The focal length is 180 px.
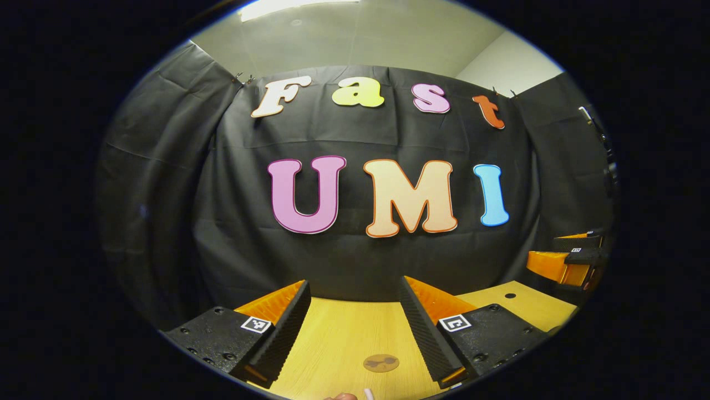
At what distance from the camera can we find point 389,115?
0.617 meters

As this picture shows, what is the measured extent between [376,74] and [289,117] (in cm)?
47.4

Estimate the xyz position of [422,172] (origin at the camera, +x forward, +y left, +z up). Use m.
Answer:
(0.591, -0.243, 0.122)

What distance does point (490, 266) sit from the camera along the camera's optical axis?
488 mm

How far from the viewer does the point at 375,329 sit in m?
0.443

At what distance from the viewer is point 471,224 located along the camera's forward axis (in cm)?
54.8

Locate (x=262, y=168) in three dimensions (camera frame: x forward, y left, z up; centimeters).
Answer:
(62.9, 36.9, 15.7)

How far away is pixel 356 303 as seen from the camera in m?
0.608

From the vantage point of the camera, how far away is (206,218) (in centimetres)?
59.9

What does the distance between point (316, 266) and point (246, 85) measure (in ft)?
3.773

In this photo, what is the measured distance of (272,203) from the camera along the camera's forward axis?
62.1 cm

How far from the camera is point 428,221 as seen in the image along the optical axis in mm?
584

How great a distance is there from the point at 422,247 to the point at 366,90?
0.767 meters

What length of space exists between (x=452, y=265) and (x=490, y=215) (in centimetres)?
25.7
